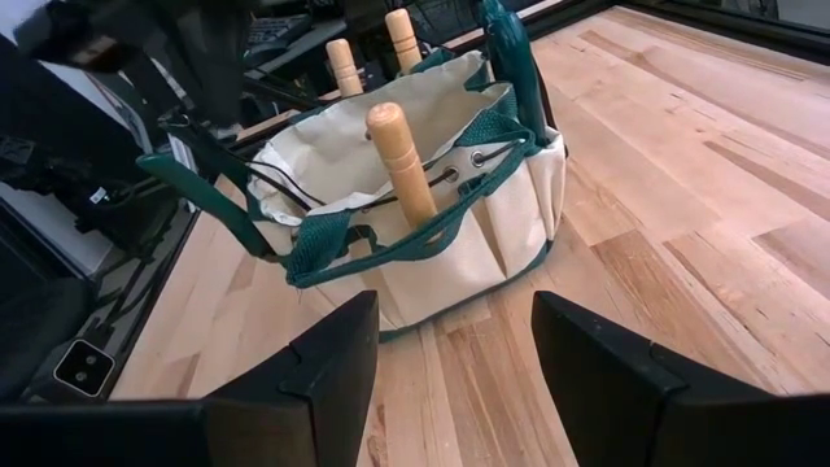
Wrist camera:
To reach the bag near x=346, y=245, the hand has to go left.
The estimated depth of the bag from the camera is 24 cm.
